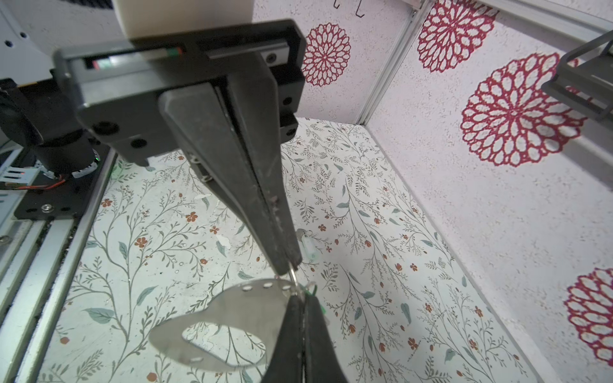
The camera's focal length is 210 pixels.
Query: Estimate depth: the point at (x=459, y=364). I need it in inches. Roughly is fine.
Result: 14 in.
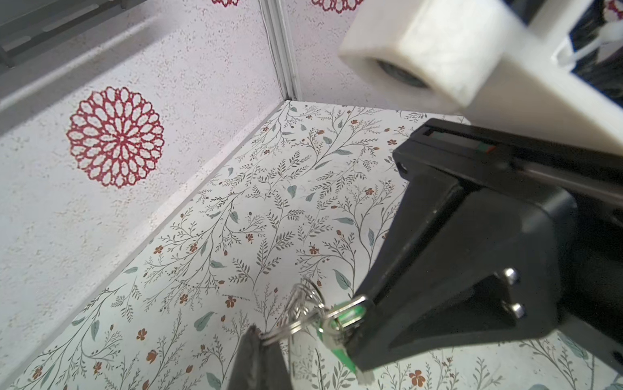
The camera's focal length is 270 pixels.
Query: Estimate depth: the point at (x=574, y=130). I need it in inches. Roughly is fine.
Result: 4 in.
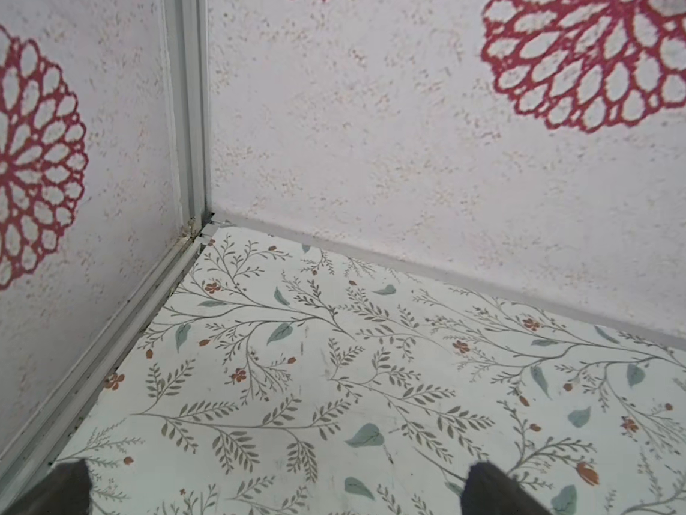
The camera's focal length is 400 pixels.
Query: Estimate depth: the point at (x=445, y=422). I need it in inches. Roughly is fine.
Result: 14 in.
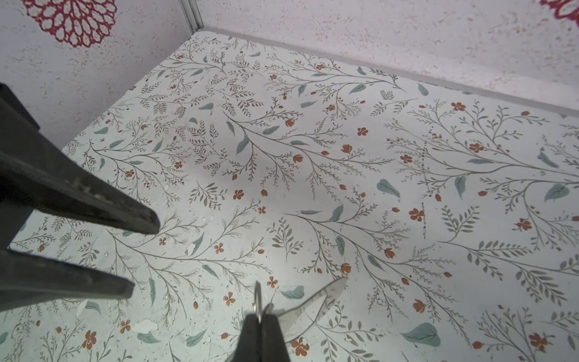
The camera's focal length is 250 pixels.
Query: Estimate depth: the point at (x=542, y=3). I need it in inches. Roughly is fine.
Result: 14 in.
